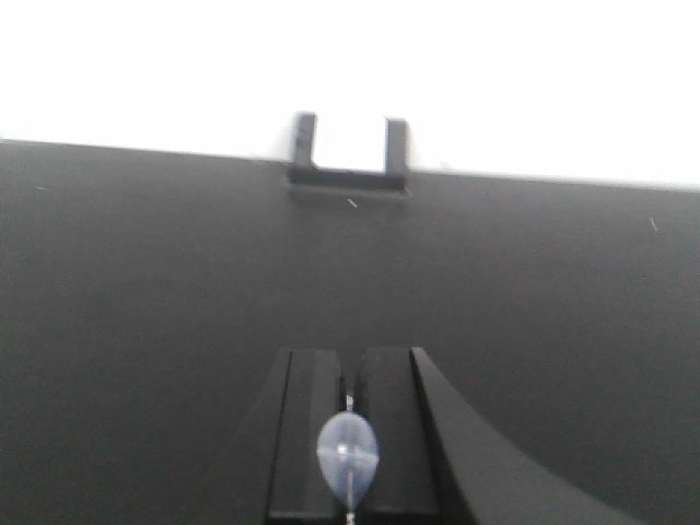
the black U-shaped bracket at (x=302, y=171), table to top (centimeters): 6.2
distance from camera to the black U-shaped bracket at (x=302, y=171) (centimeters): 67.6
